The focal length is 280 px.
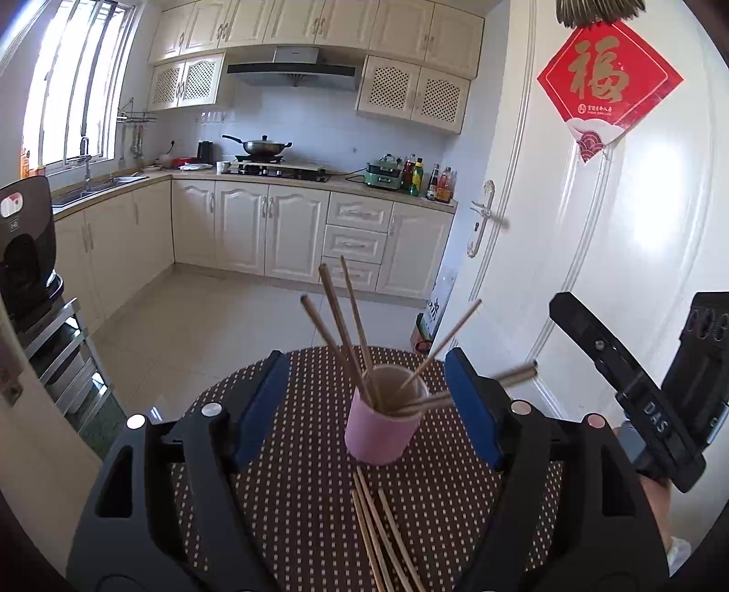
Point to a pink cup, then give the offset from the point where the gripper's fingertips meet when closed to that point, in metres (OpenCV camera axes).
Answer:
(381, 424), offset (0.014, 0.103, 0.120)

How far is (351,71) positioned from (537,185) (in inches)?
57.54

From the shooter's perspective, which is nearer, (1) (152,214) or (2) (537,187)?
(2) (537,187)

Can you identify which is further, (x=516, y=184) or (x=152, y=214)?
(x=152, y=214)

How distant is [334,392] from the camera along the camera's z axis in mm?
397

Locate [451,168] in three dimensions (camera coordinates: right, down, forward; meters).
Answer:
(0.608, -0.813, 1.844)

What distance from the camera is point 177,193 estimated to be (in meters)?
1.612

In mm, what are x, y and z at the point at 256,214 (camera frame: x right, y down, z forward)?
(-725, -445, 1723)

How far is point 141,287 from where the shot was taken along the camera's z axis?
1440mm

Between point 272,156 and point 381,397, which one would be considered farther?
point 272,156

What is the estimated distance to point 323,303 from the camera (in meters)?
1.855

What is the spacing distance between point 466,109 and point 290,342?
1922mm

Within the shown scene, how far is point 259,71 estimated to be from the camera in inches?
53.78

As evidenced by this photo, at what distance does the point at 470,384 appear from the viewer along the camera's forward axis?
92 millimetres

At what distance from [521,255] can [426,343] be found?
73.1 centimetres

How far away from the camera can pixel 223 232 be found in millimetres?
1767

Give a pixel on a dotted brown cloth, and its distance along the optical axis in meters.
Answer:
[296,456], 0.287 meters

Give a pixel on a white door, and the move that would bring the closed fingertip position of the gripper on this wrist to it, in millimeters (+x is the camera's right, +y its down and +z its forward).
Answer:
[592,237], offset (437, -121, 280)

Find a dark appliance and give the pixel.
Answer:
[28,246]

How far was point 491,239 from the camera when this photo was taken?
2.464 feet

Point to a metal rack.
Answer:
(59, 355)

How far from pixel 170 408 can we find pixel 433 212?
1.804 m
